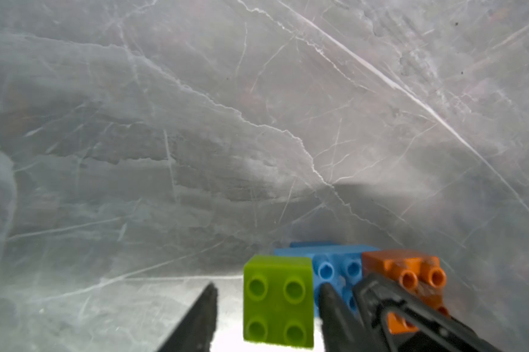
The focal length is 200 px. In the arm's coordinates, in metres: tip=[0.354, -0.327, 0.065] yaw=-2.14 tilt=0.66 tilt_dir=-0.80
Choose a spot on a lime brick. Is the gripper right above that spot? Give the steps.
Lime brick: at (278, 285)
Where the gripper would land: (272, 292)
Gap right in the picture ~ 0.000 m
Gap up in the picture ~ 0.008 m
Picture right, in the arm's axes = (cos(yaw), sin(yaw)) = (cos(-2.14), sin(-2.14)) = (-0.539, -0.842)
Picture up, in the arm's axes = (-sin(yaw), cos(yaw)) = (0.842, -0.539)
Move = gap right * picture right + gap up * picture up = 0.000 * (-0.539, -0.842) + 0.008 * (0.842, -0.539) = (0.007, -0.004) m
New position = tip + move = (0.354, -0.327) + (0.007, -0.004) = (0.361, -0.331) m
Distance to move = sqrt(0.007**2 + (-0.004)**2) = 0.008 m
Lined up (within 0.02 m)? 0.008 < 0.02, so yes
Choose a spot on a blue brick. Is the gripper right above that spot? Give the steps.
Blue brick: at (336, 261)
Where the gripper would land: (272, 292)
Gap right in the picture ~ 0.034 m
Gap up in the picture ~ 0.011 m
Picture right, in the arm's axes = (cos(yaw), sin(yaw)) = (cos(-2.14), sin(-2.14)) = (-0.539, -0.842)
Picture up, in the arm's axes = (-sin(yaw), cos(yaw)) = (0.842, -0.539)
Move = gap right * picture right + gap up * picture up = 0.034 * (-0.539, -0.842) + 0.011 * (0.842, -0.539) = (-0.009, -0.035) m
New position = tip + move = (0.354, -0.327) + (-0.009, -0.035) = (0.345, -0.362) m
Distance to move = sqrt((-0.009)**2 + (-0.035)**2) = 0.036 m
Lined up (within 0.02 m)? 0.036 >= 0.02, so no
